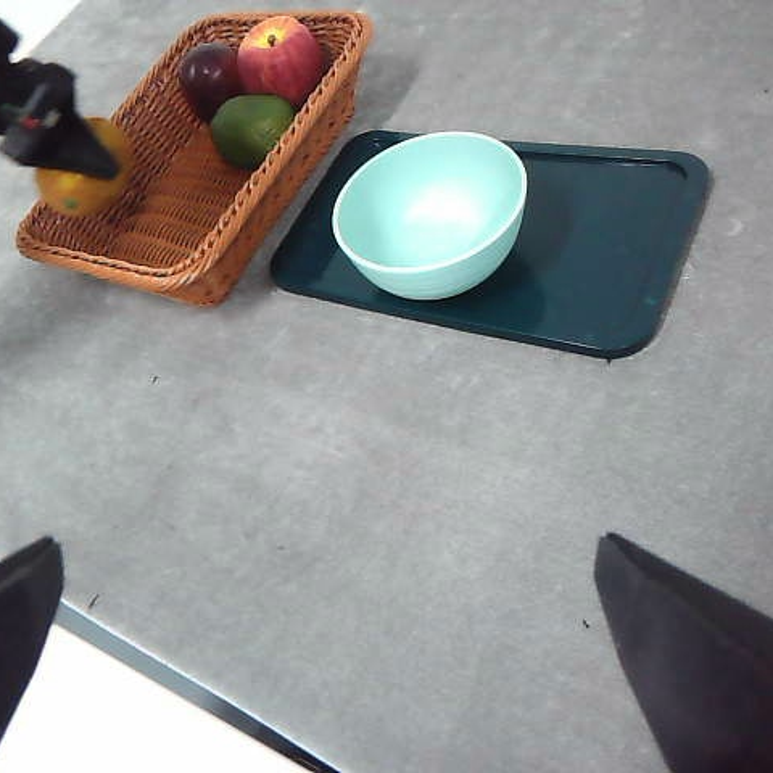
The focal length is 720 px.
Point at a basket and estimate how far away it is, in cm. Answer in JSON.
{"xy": [187, 208], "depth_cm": 60.2}
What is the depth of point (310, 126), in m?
0.535
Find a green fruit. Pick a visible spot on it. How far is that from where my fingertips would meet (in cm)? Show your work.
Where the fingertips would meet: at (334, 559), depth ≈ 12.3 cm
Green fruit: at (250, 124), depth ≈ 55.5 cm
Ahead = object depth − fingertip depth = 55.5 − 12.3 = 43.2 cm
Right of the fingertips ≈ -6.0 cm
Down from the fingertips ≈ -22.8 cm
Distance = √(ahead² + right² + down²) = √(43.2² + (-6.0)² + (-22.8)²) = 49.2 cm
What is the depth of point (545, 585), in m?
0.357
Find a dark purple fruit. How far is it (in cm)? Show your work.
Position in the image: (210, 71)
Edges: (186, 92), (236, 67)
Size in pixels = √((236 − 186)² + (92 − 67)²) = 56 px
Real size ≈ 4.9 cm
Distance = focal length × real size / size in pixels = 720 × 4.9 / 56 = 63.0 cm
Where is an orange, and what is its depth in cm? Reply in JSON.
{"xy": [76, 189], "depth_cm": 54.0}
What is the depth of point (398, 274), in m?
0.423
